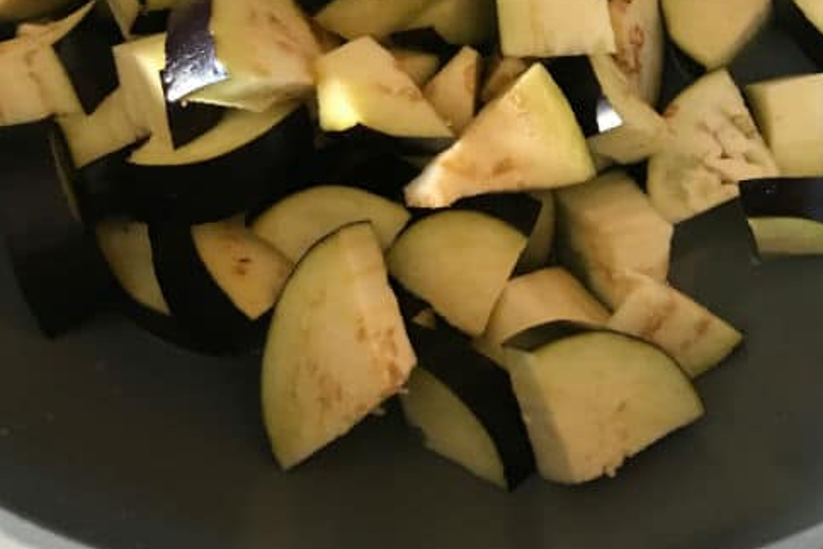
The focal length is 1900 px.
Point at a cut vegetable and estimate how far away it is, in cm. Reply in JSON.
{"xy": [332, 345], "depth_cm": 41.9}
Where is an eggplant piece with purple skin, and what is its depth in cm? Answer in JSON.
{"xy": [46, 226], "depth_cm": 43.4}
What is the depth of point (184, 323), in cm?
43.7
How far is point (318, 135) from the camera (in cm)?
46.3
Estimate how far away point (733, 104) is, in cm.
48.2
